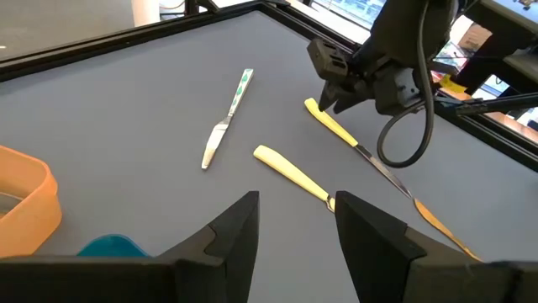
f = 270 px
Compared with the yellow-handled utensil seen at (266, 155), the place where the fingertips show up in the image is lower.
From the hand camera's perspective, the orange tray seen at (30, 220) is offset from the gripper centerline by 0.062m down.
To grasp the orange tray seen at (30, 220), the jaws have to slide left.
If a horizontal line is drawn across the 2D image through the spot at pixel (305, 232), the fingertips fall above it.
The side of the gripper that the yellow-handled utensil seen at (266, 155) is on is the left.
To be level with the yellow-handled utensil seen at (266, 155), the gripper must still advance 0.234m.
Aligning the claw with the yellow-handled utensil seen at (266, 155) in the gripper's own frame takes 0.018m left and 0.066m down.
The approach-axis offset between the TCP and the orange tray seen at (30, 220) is 0.078m.
